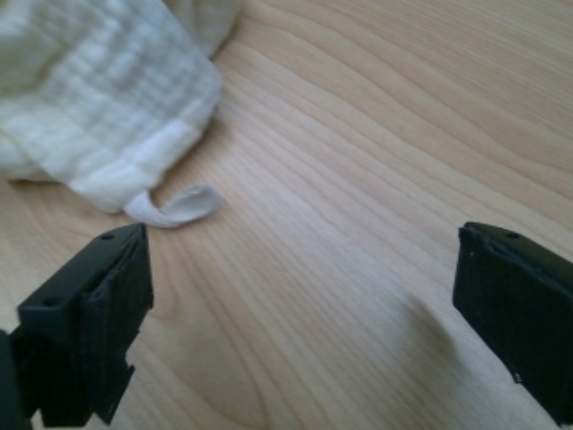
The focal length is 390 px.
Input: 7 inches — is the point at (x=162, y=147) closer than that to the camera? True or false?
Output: true
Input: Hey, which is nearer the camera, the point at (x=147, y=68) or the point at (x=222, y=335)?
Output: the point at (x=222, y=335)
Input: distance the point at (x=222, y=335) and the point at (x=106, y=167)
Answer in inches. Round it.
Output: approx. 3 inches
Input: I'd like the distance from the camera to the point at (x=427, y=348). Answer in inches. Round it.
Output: approx. 4 inches
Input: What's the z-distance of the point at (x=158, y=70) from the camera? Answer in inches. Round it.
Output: approx. 5 inches
